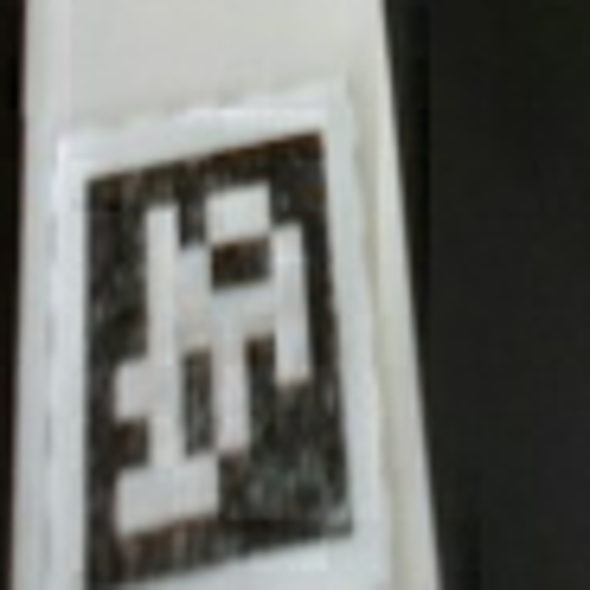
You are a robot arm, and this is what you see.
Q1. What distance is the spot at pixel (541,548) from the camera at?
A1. Around 4 inches

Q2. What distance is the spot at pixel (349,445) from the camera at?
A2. Around 3 inches

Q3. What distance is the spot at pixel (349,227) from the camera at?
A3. Around 3 inches

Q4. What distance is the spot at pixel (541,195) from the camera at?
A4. Around 4 inches

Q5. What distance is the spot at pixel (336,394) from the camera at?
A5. Around 3 inches

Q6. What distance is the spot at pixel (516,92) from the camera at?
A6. Around 5 inches

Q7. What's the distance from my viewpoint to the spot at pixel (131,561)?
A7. Around 3 inches

